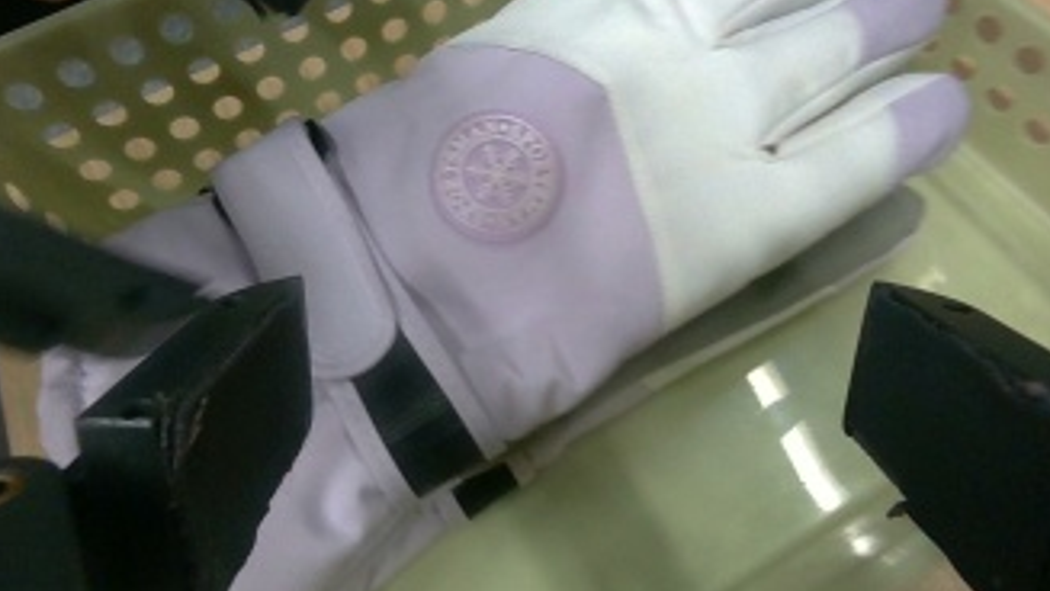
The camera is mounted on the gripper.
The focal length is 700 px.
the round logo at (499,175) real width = 0.029 m
